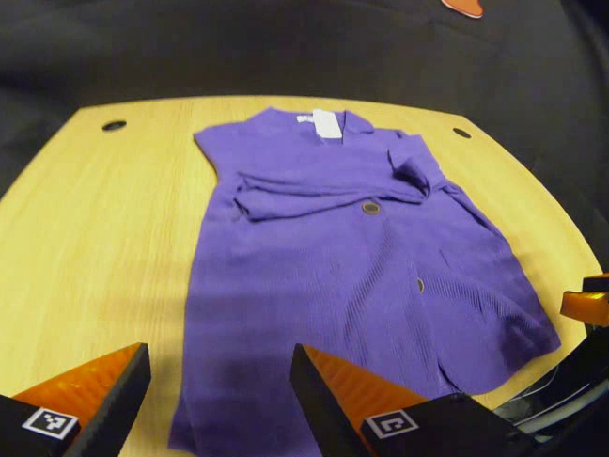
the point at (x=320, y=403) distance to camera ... 11 cm.
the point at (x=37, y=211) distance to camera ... 32 cm.
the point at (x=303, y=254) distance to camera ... 34 cm.
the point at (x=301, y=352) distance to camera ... 15 cm.
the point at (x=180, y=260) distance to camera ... 32 cm.
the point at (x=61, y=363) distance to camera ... 19 cm.
